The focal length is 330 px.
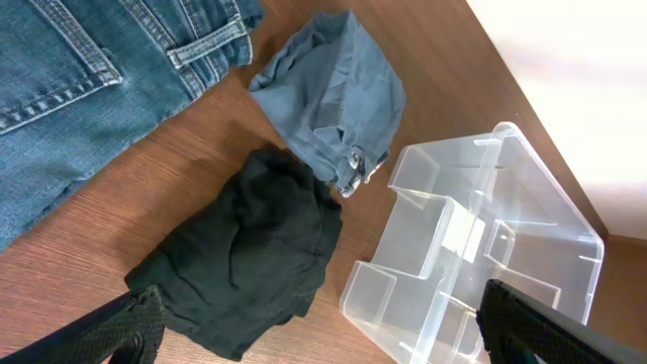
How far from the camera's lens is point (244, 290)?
0.916 feet

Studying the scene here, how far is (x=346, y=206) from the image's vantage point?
1.290ft

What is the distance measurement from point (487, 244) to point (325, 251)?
0.393 m

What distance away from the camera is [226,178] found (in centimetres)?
30.8

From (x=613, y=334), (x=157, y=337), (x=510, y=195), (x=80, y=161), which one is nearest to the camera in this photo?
(x=157, y=337)

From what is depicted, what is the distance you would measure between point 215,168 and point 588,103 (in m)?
0.643

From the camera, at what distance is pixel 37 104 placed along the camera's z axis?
20.3 cm

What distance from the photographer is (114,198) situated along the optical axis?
258 mm

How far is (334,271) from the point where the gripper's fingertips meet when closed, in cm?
30.4

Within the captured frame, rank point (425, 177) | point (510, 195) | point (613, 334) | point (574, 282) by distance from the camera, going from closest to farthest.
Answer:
point (425, 177) → point (510, 195) → point (574, 282) → point (613, 334)

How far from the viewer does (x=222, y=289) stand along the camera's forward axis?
0.878 ft

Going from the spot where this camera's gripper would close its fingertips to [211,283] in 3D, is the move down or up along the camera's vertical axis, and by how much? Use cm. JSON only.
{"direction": "down", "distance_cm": 4.6}

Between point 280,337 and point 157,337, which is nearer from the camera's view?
point 157,337

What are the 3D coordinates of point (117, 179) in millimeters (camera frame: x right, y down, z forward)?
(-164, -3, 258)

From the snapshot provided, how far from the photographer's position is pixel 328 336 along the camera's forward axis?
39.3 cm

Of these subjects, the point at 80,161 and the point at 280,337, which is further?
the point at 280,337

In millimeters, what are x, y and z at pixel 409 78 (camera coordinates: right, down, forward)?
(115, -141, 440)

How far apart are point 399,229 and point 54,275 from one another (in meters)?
0.337

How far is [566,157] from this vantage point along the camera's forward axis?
0.738m

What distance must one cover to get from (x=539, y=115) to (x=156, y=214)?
2.320 ft

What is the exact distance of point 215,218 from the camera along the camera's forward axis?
0.268 metres

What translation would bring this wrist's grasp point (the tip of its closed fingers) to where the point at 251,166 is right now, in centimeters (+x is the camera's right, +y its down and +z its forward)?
(-6.3, -4.9, 19.5)

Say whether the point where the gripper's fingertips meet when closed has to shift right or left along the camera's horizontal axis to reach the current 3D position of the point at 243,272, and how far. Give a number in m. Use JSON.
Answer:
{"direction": "left", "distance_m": 0.066}

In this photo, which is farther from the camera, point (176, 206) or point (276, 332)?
point (276, 332)

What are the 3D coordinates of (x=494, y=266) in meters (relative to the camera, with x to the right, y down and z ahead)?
(0.312, 0.152, 0.598)

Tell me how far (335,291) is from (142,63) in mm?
305

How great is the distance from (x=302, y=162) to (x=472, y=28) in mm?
379
